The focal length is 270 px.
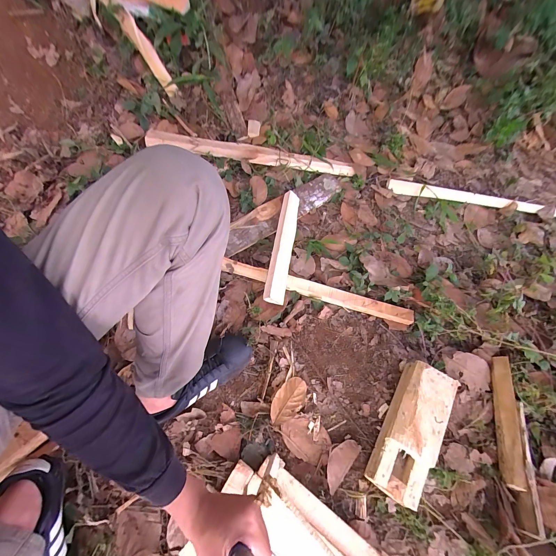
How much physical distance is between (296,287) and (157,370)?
1.227 ft

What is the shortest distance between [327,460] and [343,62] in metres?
1.228

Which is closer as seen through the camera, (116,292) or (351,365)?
(116,292)

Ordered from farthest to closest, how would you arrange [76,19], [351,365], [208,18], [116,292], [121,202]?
[208,18] > [76,19] > [351,365] > [116,292] > [121,202]

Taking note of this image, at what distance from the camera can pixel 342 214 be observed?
0.828 meters

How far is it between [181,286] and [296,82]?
928mm

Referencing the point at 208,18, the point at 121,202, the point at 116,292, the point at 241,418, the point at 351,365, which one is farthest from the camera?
the point at 208,18

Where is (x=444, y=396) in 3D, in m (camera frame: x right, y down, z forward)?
(0.353, 0.250, 0.571)

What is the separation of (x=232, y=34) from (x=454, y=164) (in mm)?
858

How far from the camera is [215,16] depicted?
86.7 cm

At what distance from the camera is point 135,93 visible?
2.610 ft

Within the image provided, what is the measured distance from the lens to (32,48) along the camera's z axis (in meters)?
0.754

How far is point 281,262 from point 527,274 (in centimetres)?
71.8

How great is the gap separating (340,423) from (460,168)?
0.906 m

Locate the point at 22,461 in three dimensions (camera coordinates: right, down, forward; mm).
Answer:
(-440, 316, 465)

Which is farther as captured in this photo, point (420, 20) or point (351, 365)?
point (420, 20)

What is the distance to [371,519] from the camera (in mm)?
529

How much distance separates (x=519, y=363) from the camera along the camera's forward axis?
64.6 centimetres

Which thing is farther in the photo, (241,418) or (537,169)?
(537,169)

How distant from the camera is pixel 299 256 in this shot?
29.63 inches

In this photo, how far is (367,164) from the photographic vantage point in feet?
2.904

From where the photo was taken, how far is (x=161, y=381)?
0.466 m

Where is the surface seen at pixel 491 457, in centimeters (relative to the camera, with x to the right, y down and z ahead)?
(45.2, 37.9, 57.1)
